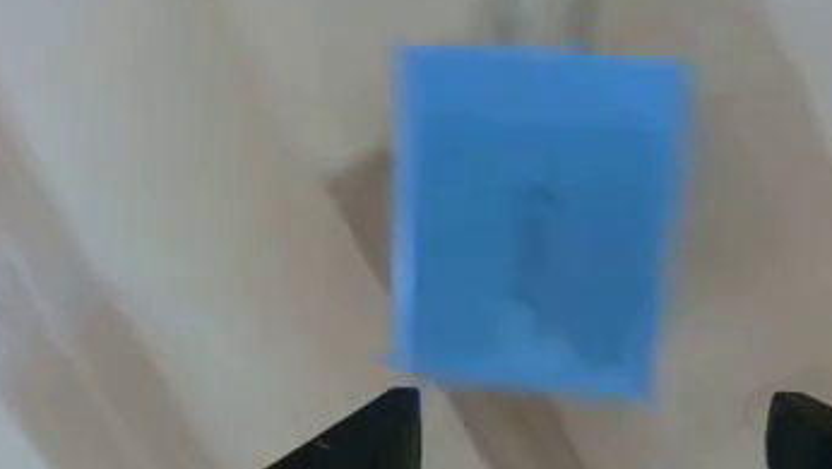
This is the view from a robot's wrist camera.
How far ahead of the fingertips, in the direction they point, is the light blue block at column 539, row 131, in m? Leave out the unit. 0.025
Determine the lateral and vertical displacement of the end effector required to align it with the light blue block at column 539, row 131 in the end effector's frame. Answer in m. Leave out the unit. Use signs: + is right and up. -0.008, 0.037
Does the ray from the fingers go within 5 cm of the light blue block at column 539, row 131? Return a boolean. True
